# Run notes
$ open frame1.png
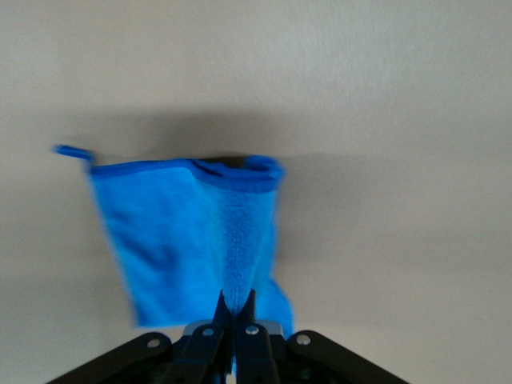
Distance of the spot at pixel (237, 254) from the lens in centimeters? 16.1
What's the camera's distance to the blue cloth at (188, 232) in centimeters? 23.5
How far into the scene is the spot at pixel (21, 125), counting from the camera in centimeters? 22.6
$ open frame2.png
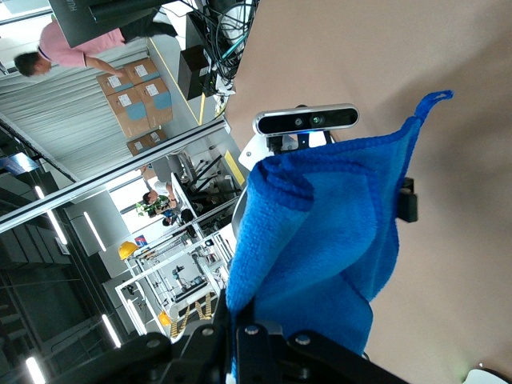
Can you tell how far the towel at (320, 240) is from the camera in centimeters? 14.7
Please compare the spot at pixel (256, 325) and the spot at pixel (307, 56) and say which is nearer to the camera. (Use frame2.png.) spot at pixel (256, 325)
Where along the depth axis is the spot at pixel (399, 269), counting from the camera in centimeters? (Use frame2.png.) 74.3
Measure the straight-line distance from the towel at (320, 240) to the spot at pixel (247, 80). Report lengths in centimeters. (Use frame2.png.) 91.0
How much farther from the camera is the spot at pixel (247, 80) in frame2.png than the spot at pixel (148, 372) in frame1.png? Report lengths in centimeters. 86.8
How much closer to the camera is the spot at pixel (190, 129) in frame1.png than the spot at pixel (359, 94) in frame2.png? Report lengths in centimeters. 36.9
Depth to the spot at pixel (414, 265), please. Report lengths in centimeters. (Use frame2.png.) 68.6
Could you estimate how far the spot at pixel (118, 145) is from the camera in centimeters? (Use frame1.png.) 23.0
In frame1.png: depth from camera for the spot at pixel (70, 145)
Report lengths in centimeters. 23.0
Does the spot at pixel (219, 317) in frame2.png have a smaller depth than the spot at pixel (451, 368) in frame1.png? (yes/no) yes
